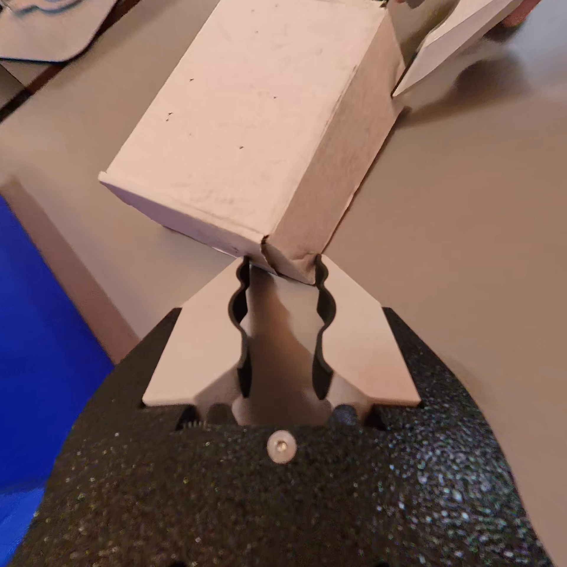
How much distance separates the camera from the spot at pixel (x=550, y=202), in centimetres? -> around 14.0 cm
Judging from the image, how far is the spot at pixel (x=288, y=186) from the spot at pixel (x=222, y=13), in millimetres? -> around 135 mm
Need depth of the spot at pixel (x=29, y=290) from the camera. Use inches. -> around 5.8 in
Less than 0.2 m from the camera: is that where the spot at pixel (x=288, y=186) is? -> yes
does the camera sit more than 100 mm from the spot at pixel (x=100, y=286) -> yes
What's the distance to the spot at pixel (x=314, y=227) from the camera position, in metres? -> around 0.134 m
